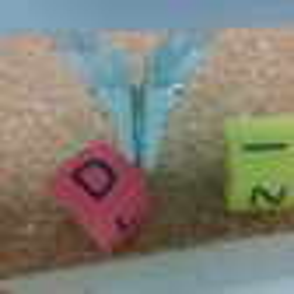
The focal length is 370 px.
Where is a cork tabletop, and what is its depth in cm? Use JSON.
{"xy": [54, 106], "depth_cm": 24.4}
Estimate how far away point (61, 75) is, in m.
0.259
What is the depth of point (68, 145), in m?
0.227
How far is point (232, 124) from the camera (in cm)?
18.3
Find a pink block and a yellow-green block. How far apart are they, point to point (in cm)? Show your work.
Pink block: at (106, 194), depth ≈ 16.2 cm
Yellow-green block: at (260, 166), depth ≈ 17.0 cm
Gap across the image ≈ 7.1 cm
Depth gap = 17.0 − 16.2 = 0.8 cm
Distance = √(gap across the image² + depth gap²) = √(7.1² + 0.8²) = 7.1 cm
